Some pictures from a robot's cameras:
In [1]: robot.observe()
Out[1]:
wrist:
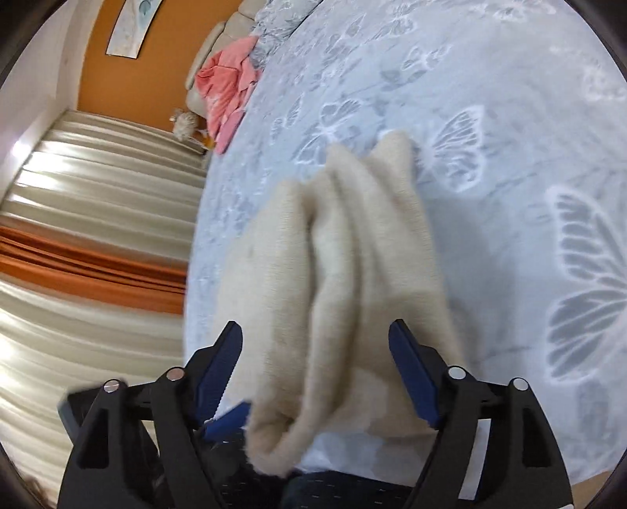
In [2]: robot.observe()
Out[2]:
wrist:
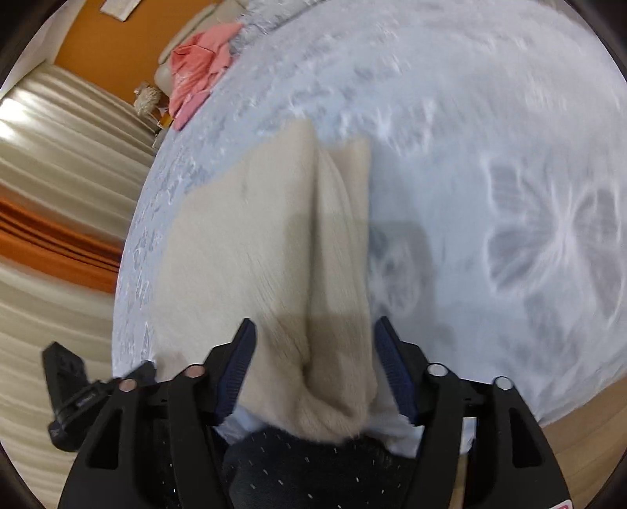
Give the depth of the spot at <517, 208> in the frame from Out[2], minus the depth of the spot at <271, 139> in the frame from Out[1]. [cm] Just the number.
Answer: -36
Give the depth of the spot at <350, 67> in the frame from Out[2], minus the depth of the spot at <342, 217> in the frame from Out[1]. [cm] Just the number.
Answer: 13
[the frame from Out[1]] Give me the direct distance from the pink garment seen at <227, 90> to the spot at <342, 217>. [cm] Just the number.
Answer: 145
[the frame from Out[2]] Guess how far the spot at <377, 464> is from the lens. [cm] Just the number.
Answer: 12
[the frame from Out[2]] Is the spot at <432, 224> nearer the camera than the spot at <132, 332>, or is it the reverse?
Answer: spot at <432, 224>
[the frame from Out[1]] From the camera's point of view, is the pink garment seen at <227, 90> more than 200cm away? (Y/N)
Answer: N
